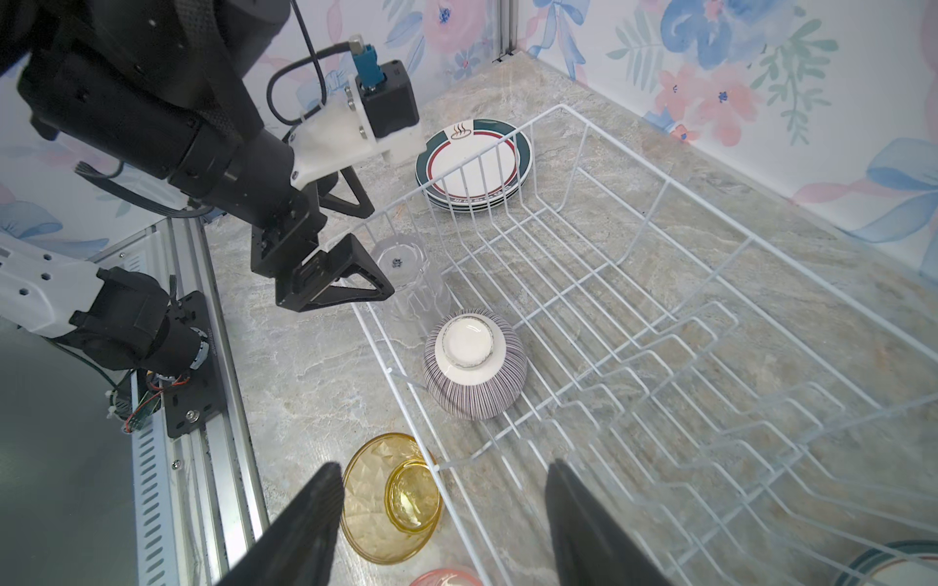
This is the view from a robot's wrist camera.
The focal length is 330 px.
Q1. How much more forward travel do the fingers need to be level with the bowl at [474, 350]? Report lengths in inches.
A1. 7.4 inches

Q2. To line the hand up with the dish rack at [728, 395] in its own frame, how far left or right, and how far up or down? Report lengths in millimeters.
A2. 287 millimeters to the right, then 146 millimeters down

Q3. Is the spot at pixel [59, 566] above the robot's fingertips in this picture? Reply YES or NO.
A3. NO

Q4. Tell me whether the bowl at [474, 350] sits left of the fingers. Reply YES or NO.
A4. NO

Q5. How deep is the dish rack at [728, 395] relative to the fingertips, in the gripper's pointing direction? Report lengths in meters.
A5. 0.185 meters

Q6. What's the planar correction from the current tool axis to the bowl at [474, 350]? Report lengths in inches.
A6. 1.2 inches to the right, then 3.7 inches down

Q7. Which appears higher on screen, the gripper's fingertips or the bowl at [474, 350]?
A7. the bowl at [474, 350]

